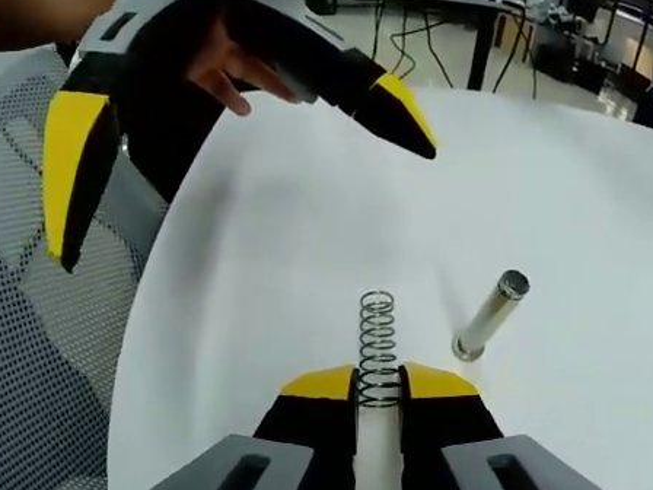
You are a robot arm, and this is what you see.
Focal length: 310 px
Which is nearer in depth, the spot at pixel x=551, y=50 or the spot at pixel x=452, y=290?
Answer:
spot at pixel x=452, y=290
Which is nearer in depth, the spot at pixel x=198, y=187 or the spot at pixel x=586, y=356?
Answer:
spot at pixel x=586, y=356
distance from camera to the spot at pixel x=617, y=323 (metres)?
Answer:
0.127
